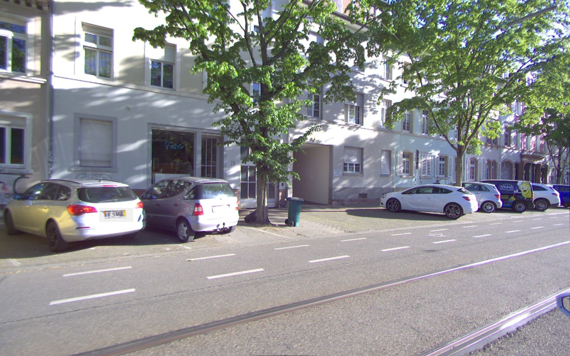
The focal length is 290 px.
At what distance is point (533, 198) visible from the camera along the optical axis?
18758mm

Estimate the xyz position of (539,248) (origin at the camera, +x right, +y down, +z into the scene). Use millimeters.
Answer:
(5718, 1485, 6633)

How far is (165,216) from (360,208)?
381 inches

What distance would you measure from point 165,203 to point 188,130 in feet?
27.8

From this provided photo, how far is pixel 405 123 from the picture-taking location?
2140cm

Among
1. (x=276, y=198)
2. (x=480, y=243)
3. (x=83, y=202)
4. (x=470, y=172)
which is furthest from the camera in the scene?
(x=470, y=172)

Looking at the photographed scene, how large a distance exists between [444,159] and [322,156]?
11595 millimetres

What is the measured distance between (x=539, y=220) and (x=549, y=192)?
8.77m

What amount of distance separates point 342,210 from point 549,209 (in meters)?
13.5

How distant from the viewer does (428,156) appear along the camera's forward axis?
2203 centimetres

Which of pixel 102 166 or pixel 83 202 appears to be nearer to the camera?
pixel 83 202

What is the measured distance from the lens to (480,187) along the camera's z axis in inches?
640

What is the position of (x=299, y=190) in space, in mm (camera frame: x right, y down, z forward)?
(841, 653, 20293)

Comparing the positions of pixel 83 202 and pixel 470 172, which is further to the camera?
pixel 470 172

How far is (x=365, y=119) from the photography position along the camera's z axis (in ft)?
61.1

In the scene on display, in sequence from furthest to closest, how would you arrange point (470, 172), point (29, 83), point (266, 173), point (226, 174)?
point (470, 172) > point (226, 174) > point (29, 83) > point (266, 173)

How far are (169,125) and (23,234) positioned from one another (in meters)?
6.65

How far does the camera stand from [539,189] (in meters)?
18.7

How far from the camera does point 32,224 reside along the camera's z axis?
6.77 m

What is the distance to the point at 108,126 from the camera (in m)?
11.6

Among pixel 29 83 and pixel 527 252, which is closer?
pixel 527 252

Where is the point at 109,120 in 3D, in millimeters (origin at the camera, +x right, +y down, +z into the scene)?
(-7079, -2273, 11625)

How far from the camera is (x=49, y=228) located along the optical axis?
617 centimetres
